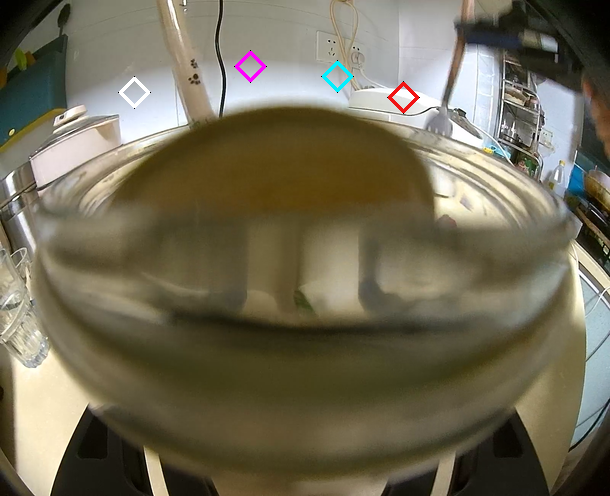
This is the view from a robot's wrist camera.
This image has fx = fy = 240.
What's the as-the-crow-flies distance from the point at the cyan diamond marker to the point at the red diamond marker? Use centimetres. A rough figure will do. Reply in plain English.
Around 23 centimetres.

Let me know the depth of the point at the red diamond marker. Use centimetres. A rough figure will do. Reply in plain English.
It's 34 centimetres away.

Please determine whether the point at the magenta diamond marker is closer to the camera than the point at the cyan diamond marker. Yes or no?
yes

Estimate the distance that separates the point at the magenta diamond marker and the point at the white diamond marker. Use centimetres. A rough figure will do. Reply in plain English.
About 24 centimetres apart.

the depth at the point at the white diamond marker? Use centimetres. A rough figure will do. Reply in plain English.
Looks like 27 centimetres.

